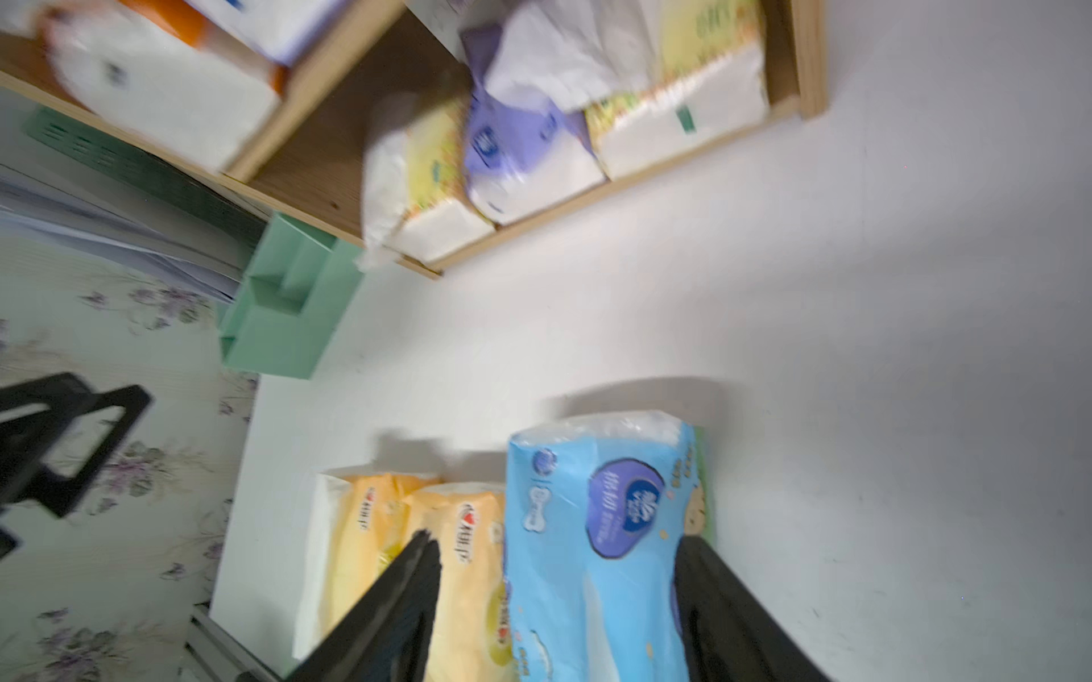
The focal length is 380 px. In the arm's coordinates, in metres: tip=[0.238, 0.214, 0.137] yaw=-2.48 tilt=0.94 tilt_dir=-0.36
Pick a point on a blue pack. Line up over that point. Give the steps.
Blue pack: pixel (603, 531)
Spot straight below the gripper: (549, 557)
Gap right in the picture: about -0.034 m (as if seen from straight overhead; perspective puts the point's pixel right of the landing spot)
Gap up in the picture: about -0.008 m (as if seen from straight overhead; perspective puts the point's pixel above the landing spot)
Picture right, in the arm's axes = (cos(yaw), sin(yaw)) = (cos(-2.48), sin(-2.48)) = (-0.789, -0.614)
Picture up, in the arm's axes = (-sin(yaw), cos(yaw)) = (0.614, -0.789)
Move = gap right * picture right + gap up * picture up = -0.034 * (-0.789, -0.614) + (-0.008) * (0.614, -0.789) = (0.022, 0.027) m
New position = tip + move = (0.238, 0.214) + (0.022, 0.027) = (0.260, 0.241) m
Length of the move = sqrt(0.022^2 + 0.027^2) = 0.035 m
Already lined up (within 0.02 m)? 0.035 >= 0.02, so no
